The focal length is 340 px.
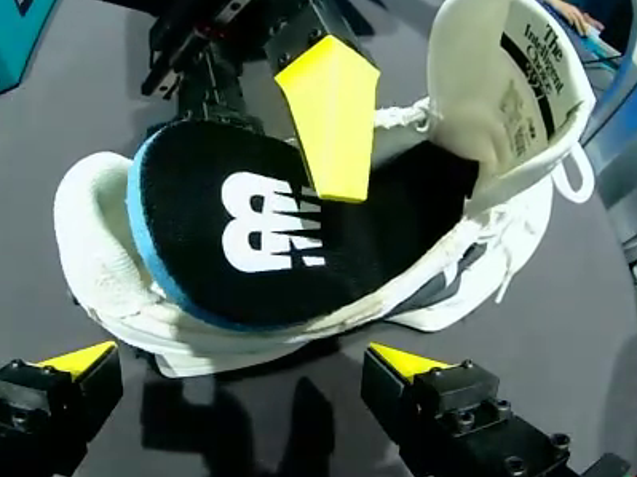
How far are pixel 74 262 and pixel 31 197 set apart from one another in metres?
0.18

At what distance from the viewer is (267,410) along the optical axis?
0.536ft

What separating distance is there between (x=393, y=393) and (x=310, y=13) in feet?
0.37

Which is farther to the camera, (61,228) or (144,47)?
(144,47)

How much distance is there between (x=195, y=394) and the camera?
0.16 metres

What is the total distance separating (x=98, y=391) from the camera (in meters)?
0.07

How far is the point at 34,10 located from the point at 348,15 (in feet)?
1.26

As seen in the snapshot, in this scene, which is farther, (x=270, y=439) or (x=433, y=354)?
(x=433, y=354)

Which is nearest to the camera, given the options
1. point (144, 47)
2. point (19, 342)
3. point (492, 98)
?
point (492, 98)

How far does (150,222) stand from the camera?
0.203ft

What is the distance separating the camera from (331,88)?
8.0cm

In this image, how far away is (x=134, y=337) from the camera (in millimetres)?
91

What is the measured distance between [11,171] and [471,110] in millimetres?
306

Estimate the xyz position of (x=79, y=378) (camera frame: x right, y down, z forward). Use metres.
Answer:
(-0.058, 0.036, 0.063)

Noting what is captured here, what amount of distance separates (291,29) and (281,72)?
0.052ft

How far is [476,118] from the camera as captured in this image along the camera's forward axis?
11.9 centimetres

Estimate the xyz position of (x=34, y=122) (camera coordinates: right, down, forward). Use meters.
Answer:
(-0.239, -0.102, 0.201)

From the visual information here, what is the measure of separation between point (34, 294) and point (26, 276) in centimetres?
1.5

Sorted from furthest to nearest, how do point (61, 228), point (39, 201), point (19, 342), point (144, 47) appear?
point (144, 47), point (39, 201), point (19, 342), point (61, 228)

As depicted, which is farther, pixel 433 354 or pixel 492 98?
pixel 433 354

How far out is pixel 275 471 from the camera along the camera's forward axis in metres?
0.15

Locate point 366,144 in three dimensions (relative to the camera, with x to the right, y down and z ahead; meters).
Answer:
(0.013, -0.025, 0.087)

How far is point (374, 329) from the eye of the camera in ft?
0.63
